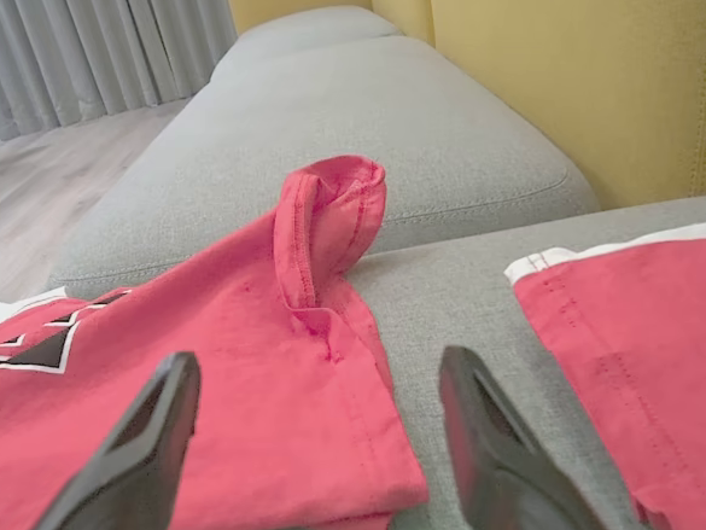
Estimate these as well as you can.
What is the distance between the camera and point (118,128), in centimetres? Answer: 310.2cm.
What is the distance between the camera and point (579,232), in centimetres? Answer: 37.6cm.
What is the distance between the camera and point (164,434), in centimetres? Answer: 8.2cm.
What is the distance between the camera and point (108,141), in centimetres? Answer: 280.8cm.
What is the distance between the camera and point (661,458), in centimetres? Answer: 17.1cm.
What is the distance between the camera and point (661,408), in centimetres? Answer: 18.0cm.
